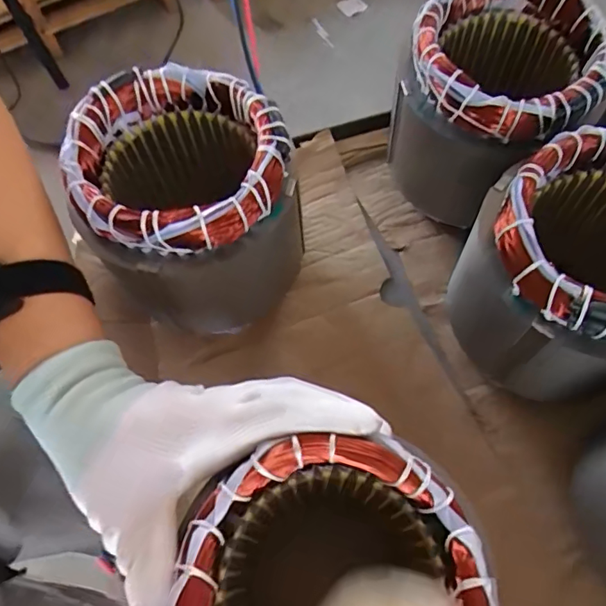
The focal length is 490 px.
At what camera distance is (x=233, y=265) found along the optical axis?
33.7 centimetres

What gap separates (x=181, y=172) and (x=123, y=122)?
0.05m

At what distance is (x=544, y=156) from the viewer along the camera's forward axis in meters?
0.30

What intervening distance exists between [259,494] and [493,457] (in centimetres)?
22.1

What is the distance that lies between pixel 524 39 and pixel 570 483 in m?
0.35

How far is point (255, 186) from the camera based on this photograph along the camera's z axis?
0.31 m

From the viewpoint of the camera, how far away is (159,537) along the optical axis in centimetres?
22.4

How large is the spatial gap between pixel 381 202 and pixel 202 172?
0.18 m

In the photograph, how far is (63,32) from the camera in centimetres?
173.1

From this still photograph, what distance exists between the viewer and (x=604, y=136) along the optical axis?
0.31 m

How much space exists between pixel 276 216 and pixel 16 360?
0.580 feet

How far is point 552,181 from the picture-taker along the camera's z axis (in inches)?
12.81

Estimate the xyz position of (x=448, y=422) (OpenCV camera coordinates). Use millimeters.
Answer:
(120, 99, 400)

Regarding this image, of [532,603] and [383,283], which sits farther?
[383,283]

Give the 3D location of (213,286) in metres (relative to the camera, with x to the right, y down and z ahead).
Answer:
(-0.061, -0.011, 0.345)

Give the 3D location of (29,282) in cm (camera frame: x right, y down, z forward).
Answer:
(-15.2, -1.1, 28.5)

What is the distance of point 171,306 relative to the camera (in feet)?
1.19

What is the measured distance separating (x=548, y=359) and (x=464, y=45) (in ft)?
0.92

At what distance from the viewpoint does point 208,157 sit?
0.39 meters

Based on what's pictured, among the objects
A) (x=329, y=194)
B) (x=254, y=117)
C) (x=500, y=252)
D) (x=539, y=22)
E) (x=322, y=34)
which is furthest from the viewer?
(x=322, y=34)

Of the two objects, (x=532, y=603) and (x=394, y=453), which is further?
(x=532, y=603)

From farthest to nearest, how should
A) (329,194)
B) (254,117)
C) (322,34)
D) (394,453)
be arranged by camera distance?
1. (322,34)
2. (329,194)
3. (254,117)
4. (394,453)

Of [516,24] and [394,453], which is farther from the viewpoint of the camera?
[516,24]
